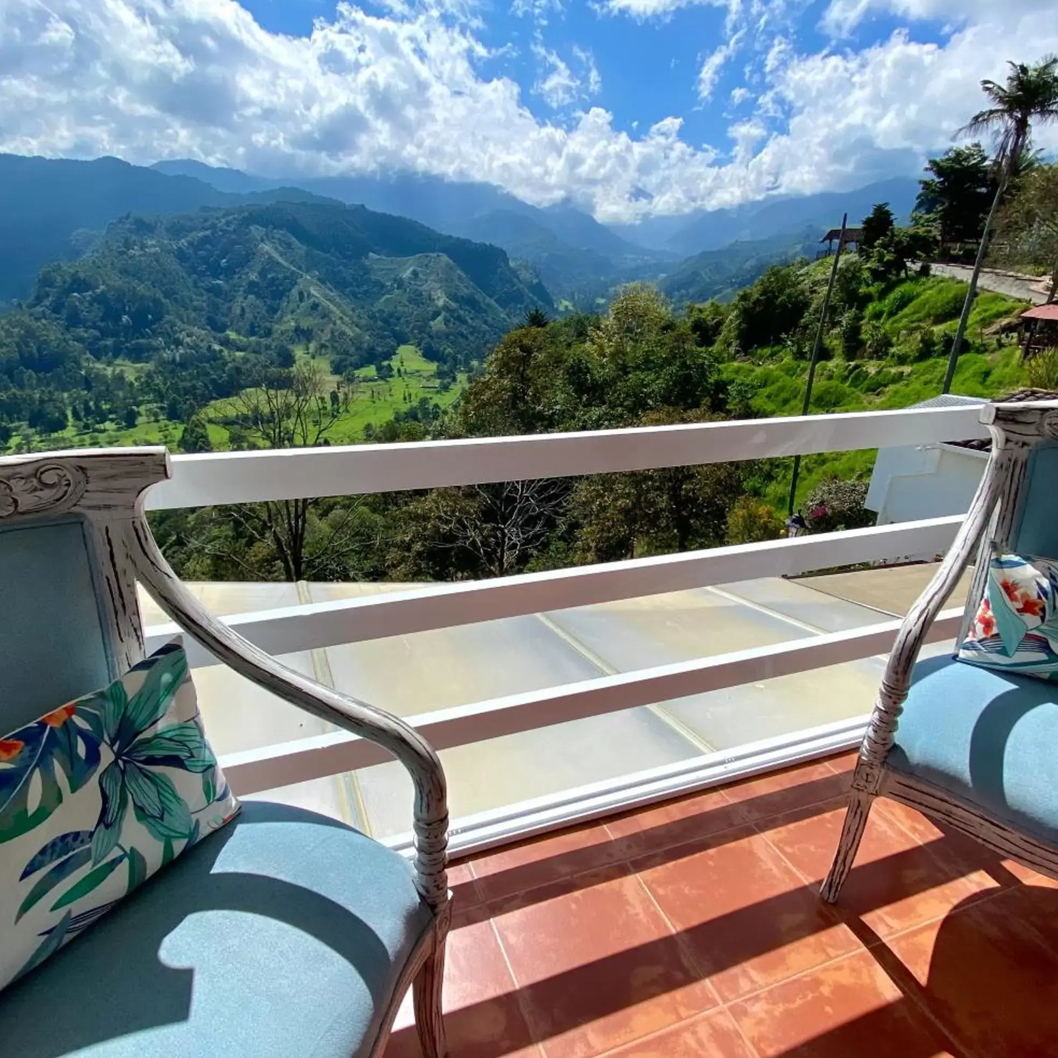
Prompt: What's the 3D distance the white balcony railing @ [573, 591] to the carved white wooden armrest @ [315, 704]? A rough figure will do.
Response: I'd say 56 centimeters.

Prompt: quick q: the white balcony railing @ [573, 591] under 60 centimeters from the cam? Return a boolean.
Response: False

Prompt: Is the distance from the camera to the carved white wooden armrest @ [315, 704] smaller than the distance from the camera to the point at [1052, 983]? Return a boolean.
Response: True

